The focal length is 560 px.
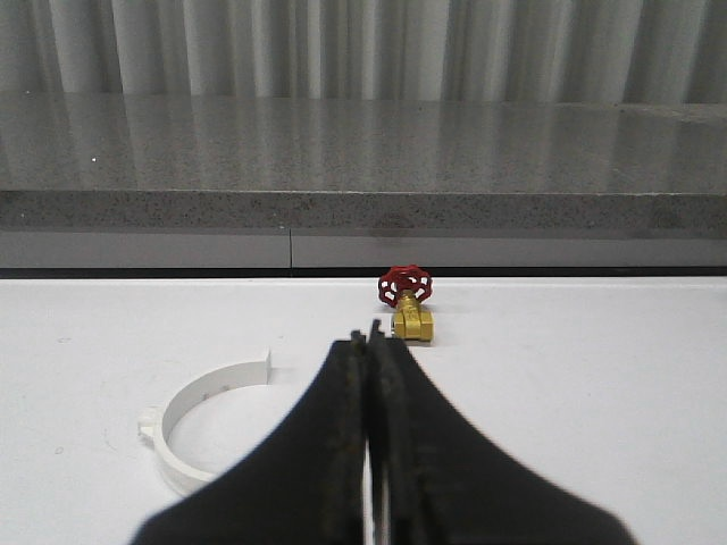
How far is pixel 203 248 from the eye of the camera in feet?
1.923

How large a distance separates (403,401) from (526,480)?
0.026 metres

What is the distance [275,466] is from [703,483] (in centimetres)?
36.6

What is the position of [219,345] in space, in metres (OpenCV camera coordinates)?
(-0.124, 0.084, 0.478)

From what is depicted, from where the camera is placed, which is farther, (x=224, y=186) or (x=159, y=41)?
(x=159, y=41)

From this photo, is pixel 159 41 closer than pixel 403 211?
No

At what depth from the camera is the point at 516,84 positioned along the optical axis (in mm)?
1151

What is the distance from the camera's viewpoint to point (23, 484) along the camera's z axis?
337 millimetres

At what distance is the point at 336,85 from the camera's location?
3.644 ft

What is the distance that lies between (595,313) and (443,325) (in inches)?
5.89

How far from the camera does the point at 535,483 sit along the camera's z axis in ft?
0.226

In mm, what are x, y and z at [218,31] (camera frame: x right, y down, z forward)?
(-279, -414, 1074)

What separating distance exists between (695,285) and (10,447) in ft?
2.064

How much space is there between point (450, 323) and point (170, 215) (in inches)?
11.60

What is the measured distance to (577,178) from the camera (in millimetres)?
601

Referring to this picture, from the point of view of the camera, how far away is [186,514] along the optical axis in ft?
0.197

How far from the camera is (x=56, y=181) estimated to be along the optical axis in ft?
1.858

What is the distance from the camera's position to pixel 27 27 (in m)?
1.074

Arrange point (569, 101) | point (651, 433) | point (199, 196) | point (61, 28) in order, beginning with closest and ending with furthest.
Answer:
point (651, 433) → point (199, 196) → point (61, 28) → point (569, 101)

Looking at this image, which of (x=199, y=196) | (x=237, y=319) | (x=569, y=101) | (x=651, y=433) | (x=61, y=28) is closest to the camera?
(x=651, y=433)

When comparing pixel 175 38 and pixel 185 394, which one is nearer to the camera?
pixel 185 394

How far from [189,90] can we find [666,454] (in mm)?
1027

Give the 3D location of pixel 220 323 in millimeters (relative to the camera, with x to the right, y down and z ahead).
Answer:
(-132, 70, 512)
